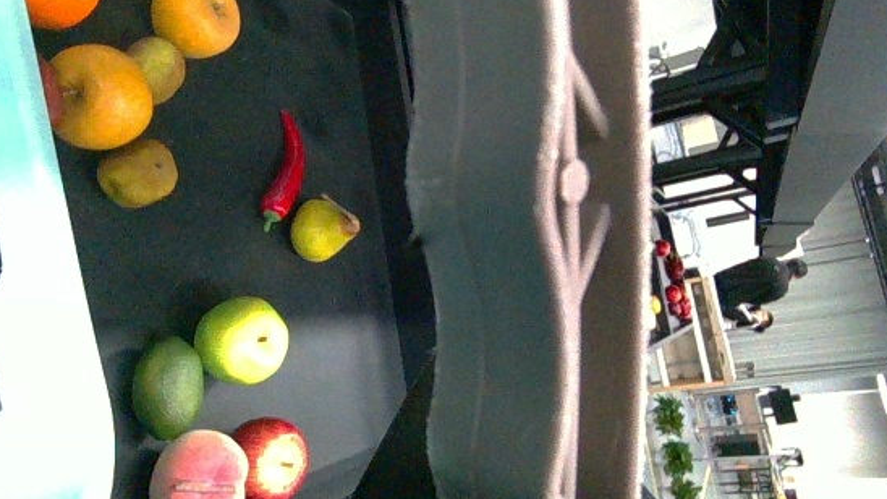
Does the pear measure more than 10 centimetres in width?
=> no
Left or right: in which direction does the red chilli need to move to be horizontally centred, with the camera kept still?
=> right
